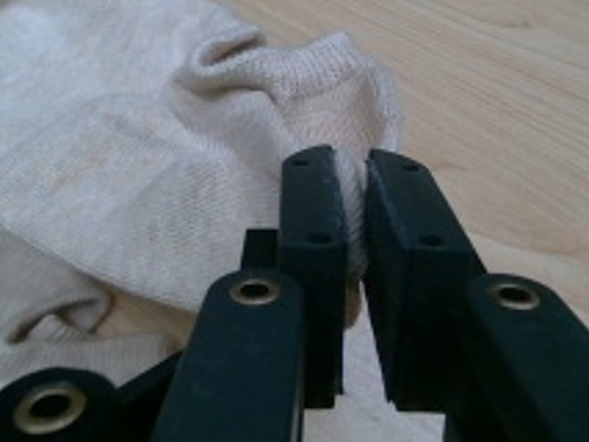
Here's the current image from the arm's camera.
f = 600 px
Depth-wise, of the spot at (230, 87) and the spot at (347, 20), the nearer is the spot at (230, 87).
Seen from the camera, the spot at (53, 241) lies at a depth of 101 mm.
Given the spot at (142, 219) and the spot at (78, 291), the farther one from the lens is the spot at (78, 291).
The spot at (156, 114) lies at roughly 119 mm from the camera.
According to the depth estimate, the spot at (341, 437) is 153 mm from the camera.
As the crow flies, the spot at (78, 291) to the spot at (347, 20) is 160 mm.
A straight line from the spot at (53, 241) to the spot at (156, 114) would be 33 mm long.
